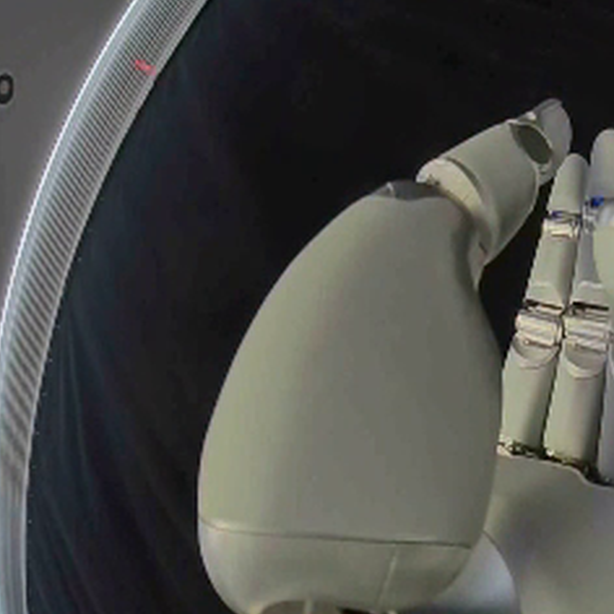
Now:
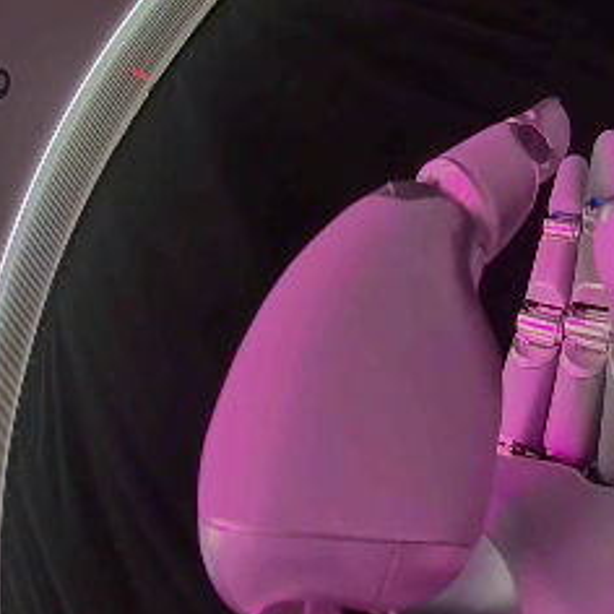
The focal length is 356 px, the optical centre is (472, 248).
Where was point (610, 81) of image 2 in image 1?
out of view
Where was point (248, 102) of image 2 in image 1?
[254, 81]
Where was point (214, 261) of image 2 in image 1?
[227, 239]
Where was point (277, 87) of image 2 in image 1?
[282, 63]
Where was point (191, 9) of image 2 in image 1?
out of view
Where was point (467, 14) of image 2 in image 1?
out of view
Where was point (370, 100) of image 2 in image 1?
[377, 68]
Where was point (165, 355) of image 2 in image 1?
[181, 337]
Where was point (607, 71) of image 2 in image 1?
out of view
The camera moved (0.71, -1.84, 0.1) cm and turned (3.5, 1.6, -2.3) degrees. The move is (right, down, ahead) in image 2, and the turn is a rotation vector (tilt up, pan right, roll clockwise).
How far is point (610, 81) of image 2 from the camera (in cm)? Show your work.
Match in image 1: out of view, so can't triangulate
Depth by eye ≈ 63.4 cm
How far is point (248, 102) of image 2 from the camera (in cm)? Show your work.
Match in image 1: (254, 81)
Lens distortion: too large to triangulate
Depth by eye ≈ 74.8 cm
